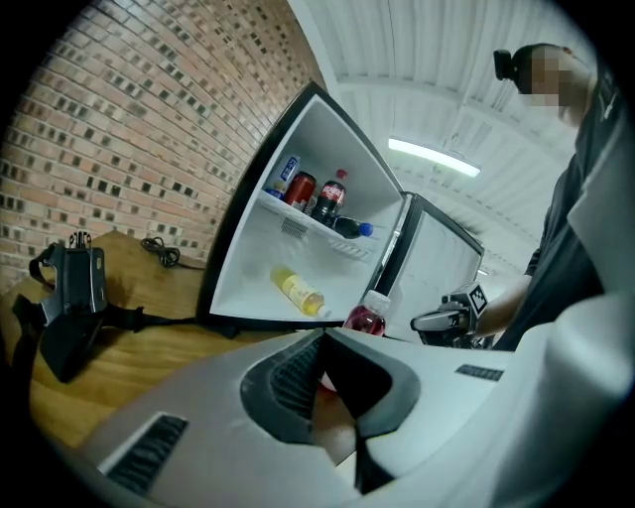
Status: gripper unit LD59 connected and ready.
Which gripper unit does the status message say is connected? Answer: LD59
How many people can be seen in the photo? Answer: One person can be seen.
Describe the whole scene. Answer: A small fridge with drinks inside sits on a wooden table beside a brick wall. A person in dark clothes with a device on their head stands on the right, and the jaws of a gripper fill the bottom of the view. A white ceiling with a bright strip light is overhead.
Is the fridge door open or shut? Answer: Open
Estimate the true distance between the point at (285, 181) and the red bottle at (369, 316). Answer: about 0.337 m
